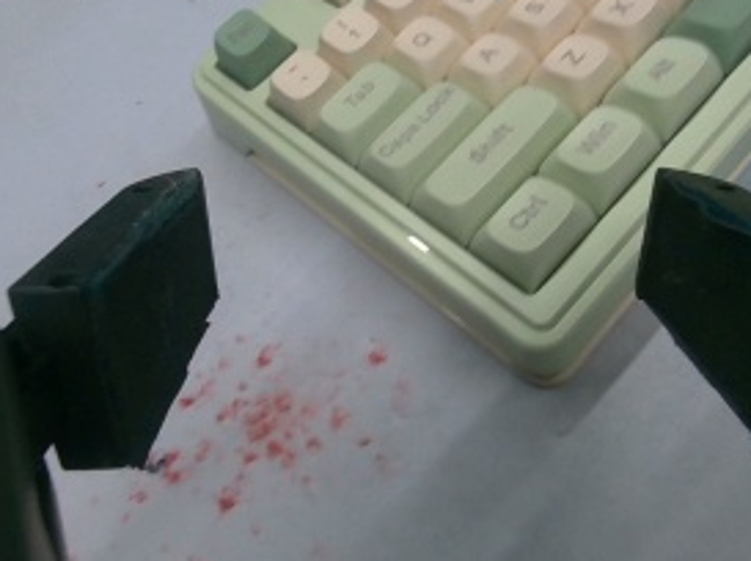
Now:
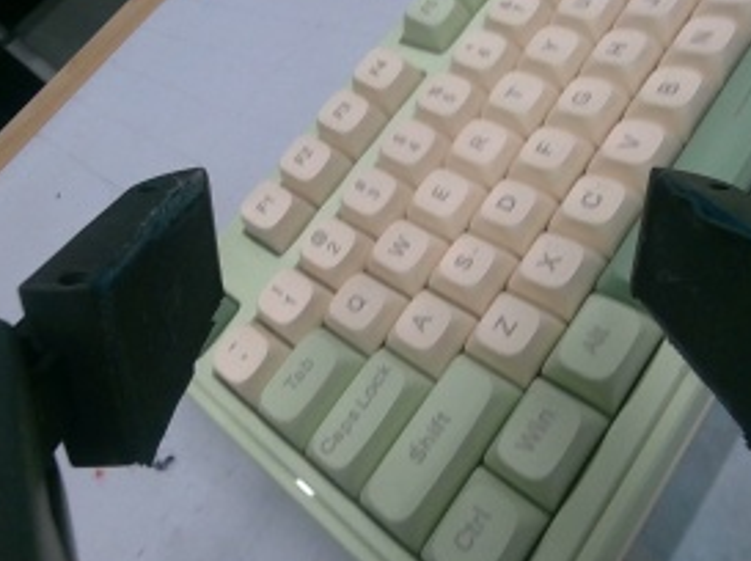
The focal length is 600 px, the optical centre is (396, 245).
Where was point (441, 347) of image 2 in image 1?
[506, 76]
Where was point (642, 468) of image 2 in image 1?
hidden
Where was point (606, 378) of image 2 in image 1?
[671, 96]
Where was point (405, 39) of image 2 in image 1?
out of view
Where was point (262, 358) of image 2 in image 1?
[323, 80]
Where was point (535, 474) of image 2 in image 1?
[594, 169]
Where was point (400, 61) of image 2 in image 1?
out of view
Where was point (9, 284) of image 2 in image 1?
[30, 59]
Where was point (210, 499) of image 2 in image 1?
[242, 237]
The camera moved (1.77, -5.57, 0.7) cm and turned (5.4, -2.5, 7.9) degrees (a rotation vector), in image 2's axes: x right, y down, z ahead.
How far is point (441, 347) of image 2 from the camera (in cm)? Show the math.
Same point in image 1: (506, 76)
Lens distortion: small
With the camera's turn undone = (506, 76) rotated by (-5.4, 2.5, -7.9) degrees = (510, 119)
Shift in y = 119 − 347 = -228 px
Pixels from centre = 119 − 245 = -126 px
Depth = (focal length × move down − pixels from centre × move ahead) / shift = (600 × (-5.57) − (-126) × 0.7) / (-228) = (-3342 − (-88.2)) / (-228) = -3253.8 / (-228) = 14.3 cm
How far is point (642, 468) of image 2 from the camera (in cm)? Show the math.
Same point in image 1: hidden, so can't triangulate
Depth ≈ 12.0 cm
